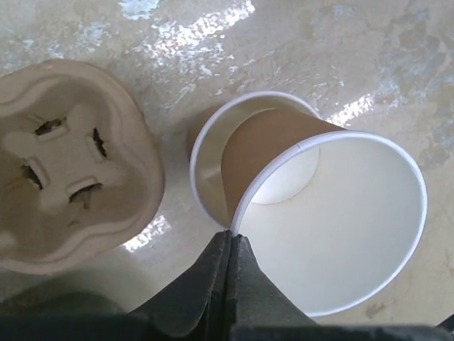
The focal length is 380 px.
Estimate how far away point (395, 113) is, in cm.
34.2
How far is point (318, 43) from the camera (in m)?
0.307
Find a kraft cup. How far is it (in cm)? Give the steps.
Pixel: (327, 199)
Opposite edges: (248, 117), (393, 276)
Apparent span = sqrt((393 - 248)^2 + (276 - 117)^2) = 215 px
True span: about 11.2 cm
Distance = focal length * true span / apparent span = 380 * 11.2 / 215 = 19.8 cm
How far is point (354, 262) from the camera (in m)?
0.184
